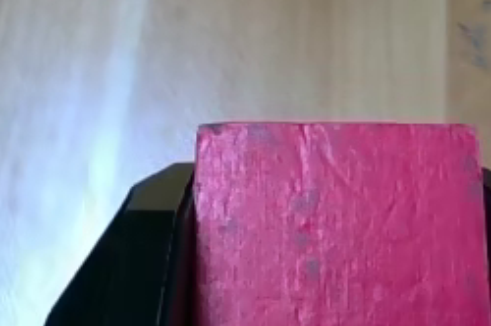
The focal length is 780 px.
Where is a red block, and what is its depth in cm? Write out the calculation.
Pixel: (342, 264)
Opposite edges: (197, 271), (486, 271)
Apparent size = 486 - 197 = 289 px
Actual size ~ 4.0 cm
Distance = focal length * actual size / apparent size = 780 * 4.0 / 289 = 10.8 cm
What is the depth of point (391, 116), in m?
0.190
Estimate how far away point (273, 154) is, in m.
0.113
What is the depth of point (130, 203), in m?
0.109
